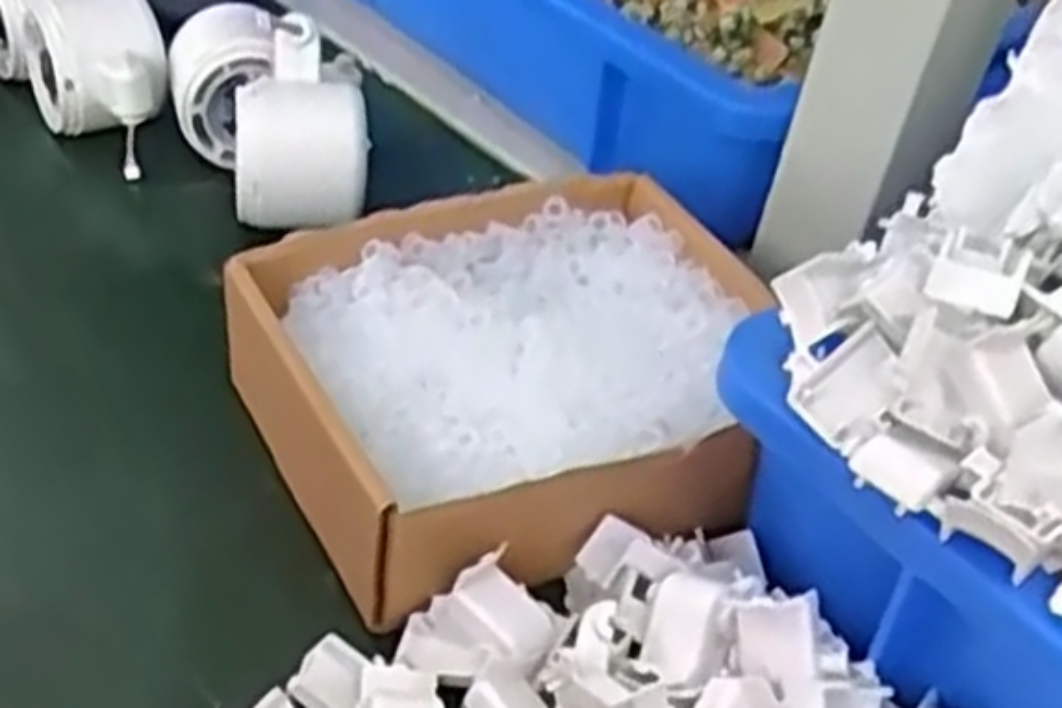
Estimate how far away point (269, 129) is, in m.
0.504
